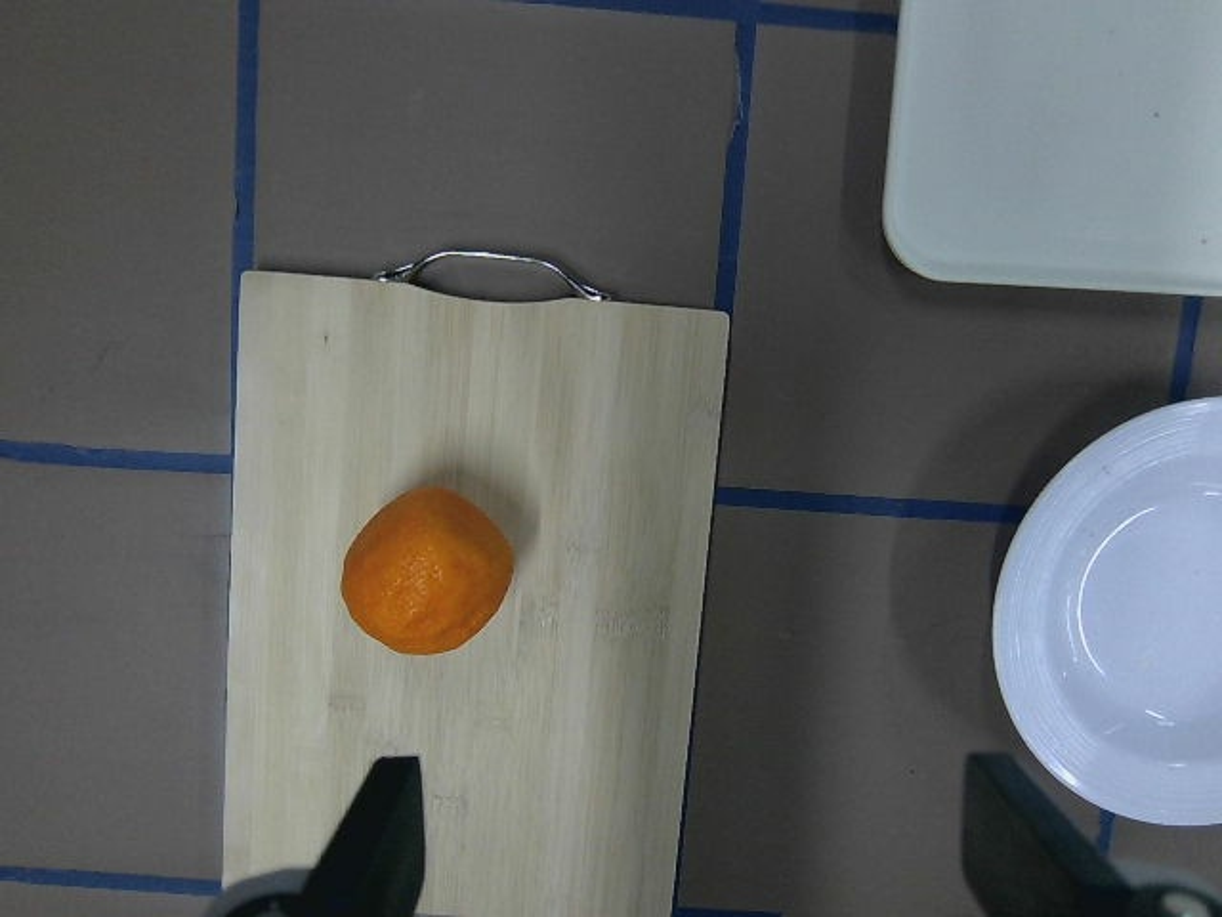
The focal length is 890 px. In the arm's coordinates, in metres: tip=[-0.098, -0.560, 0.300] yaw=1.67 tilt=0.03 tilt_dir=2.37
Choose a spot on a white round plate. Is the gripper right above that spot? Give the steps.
White round plate: pixel (1110, 591)
Spot straight below the gripper: (629, 520)
Gap right in the picture ≈ 0.254 m
Gap up in the picture ≈ -0.045 m
Picture right, in the arm's axes = (cos(yaw), sin(yaw)) = (cos(1.67), sin(1.67)) = (-0.099, 0.995)
Picture up, in the arm's axes = (-sin(yaw), cos(yaw)) = (-0.995, -0.099)
Move = gap right × picture right + gap up × picture up = 0.254 × (-0.099, 0.995) + (-0.045) × (-0.995, -0.099) = (0.020, 0.257) m
Target = tip + move = (-0.098, -0.560) + (0.020, 0.257) = (-0.078, -0.303) m
Distance to move = √(0.020² + 0.257²) = 0.258 m
Lined up (within 0.02 m)? 0.258 ≥ 0.02, so no
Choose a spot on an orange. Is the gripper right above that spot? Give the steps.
Orange: pixel (430, 562)
Spot straight below the gripper: (629, 520)
Gap right in the picture ≈ -0.090 m
Gap up in the picture ≈ -0.005 m
Picture right, in the arm's axes = (cos(yaw), sin(yaw)) = (cos(1.67), sin(1.67)) = (-0.099, 0.995)
Picture up, in the arm's axes = (-sin(yaw), cos(yaw)) = (-0.995, -0.099)
Move = gap right × picture right + gap up × picture up = -0.090 × (-0.099, 0.995) + (-0.005) × (-0.995, -0.099) = (0.014, -0.089) m
Target = tip + move = (-0.098, -0.560) + (0.014, -0.089) = (-0.084, -0.649) m
Distance to move = √(0.014² + (-0.089)²) = 0.090 m
Lined up (within 0.02 m)? 0.090 ≥ 0.02, so no
